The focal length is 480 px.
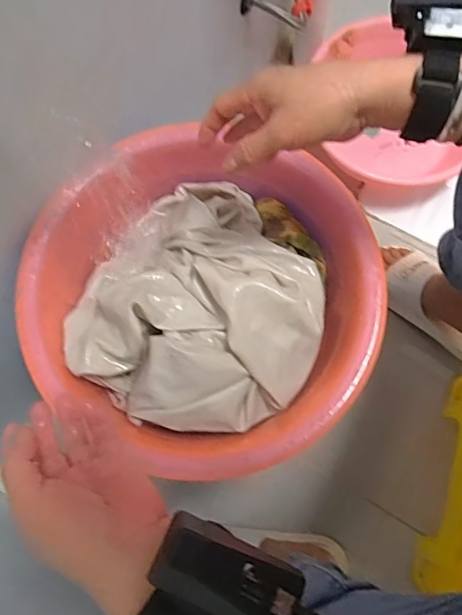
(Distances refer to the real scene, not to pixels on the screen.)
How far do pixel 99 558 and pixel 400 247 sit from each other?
2.182 ft

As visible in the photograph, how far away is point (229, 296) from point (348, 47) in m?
0.581

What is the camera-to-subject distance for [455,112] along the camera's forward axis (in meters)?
0.311

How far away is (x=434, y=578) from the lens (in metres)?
0.621

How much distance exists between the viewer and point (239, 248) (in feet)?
1.620

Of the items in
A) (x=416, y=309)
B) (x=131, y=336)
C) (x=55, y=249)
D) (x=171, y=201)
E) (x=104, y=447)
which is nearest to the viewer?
(x=104, y=447)

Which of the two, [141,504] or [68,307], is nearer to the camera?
[141,504]

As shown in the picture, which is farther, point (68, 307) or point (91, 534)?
point (68, 307)

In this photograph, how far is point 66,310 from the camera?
516 mm

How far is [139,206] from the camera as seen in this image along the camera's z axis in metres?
0.564

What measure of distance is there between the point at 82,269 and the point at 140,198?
10.6cm

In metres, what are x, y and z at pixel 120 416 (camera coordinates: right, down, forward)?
(-0.109, 0.108, 0.477)

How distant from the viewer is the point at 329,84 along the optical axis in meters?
0.307

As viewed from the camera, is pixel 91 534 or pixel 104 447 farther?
pixel 104 447

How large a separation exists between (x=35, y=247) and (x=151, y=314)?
0.450 feet

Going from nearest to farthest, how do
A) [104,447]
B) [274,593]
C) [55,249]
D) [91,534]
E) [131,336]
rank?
1. [274,593]
2. [91,534]
3. [104,447]
4. [131,336]
5. [55,249]

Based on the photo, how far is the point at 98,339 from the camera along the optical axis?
467 millimetres

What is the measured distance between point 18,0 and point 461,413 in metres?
0.790

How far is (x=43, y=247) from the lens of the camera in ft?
1.572

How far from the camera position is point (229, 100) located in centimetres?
35.0

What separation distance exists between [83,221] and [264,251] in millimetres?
196

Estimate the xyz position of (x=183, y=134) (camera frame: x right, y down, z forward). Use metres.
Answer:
(-0.051, -0.185, 0.515)

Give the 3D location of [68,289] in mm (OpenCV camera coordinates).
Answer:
(-177, -20, 526)
